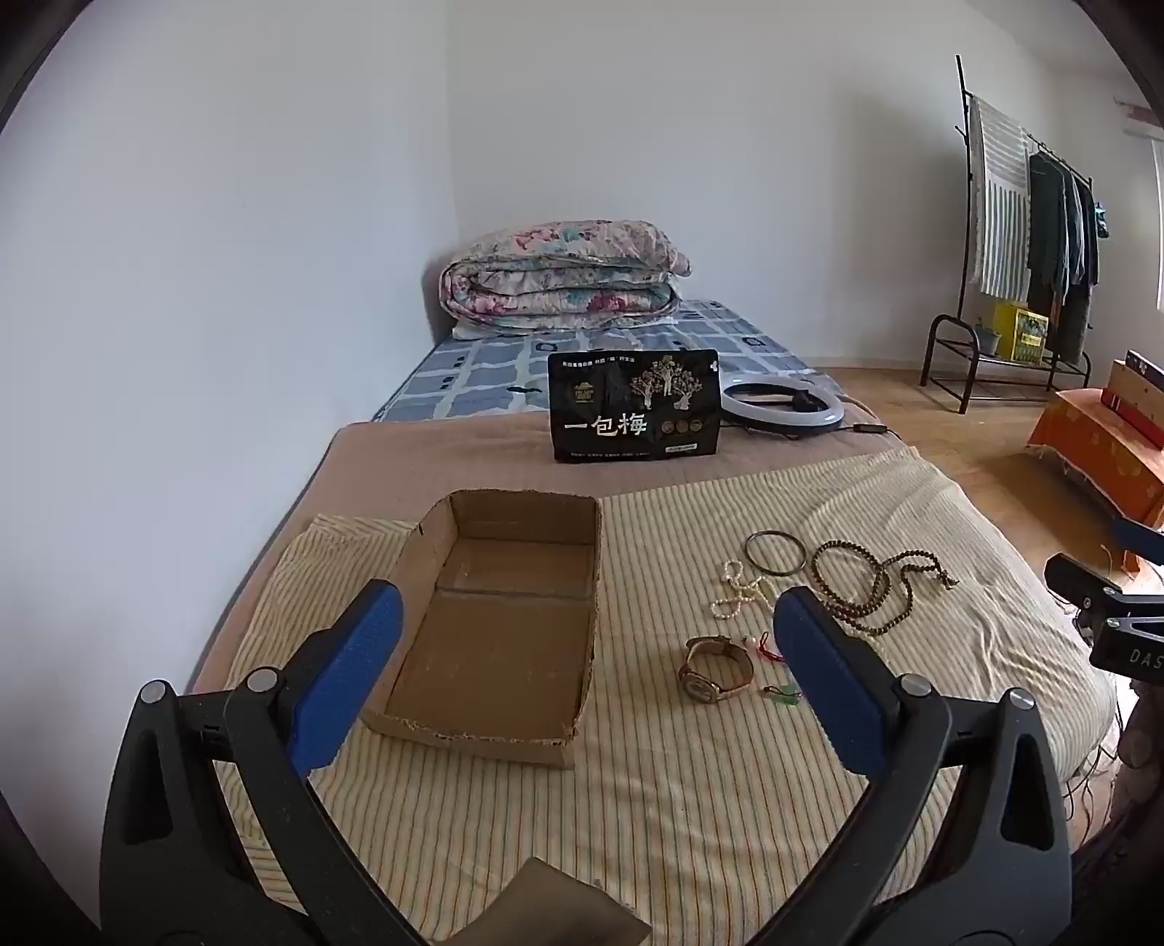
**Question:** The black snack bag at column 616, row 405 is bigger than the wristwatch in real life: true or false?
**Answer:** True

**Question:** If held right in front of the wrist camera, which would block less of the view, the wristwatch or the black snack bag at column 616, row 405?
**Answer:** The wristwatch

